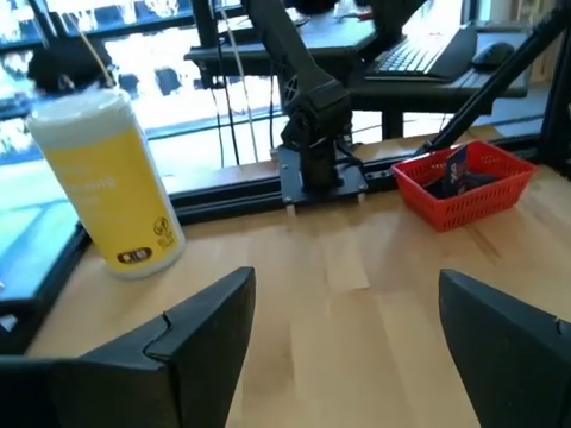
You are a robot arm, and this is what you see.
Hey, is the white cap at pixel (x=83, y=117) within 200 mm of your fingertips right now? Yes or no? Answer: No.
